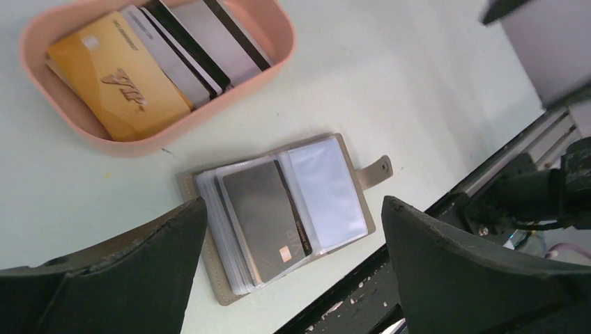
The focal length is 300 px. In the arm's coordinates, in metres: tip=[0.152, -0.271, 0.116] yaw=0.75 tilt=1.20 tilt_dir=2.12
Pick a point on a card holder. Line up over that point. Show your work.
Card holder: pixel (378, 172)
Going straight down, the gripper lands at: (243, 220)
Offset right in the picture ≈ 0.133 m
Offset up in the picture ≈ 0.051 m
Picture right, in the arm's axes = (cos(yaw), sin(yaw)) = (cos(0.75), sin(0.75)) = (0.732, 0.682)
Picture up, in the arm's axes = (-sin(yaw), cos(yaw)) = (-0.682, 0.732)
Move = offset right * picture right + offset up * picture up = 0.133 * (0.732, 0.682) + 0.051 * (-0.682, 0.732) = (0.063, 0.128) m
Target = tip + move = (0.152, -0.271) + (0.063, 0.128) = (0.215, -0.143) m
Distance to move = sqrt(0.063^2 + 0.128^2) = 0.143 m
Lined up before moving (within 0.02 m)? 0.143 >= 0.02, so no
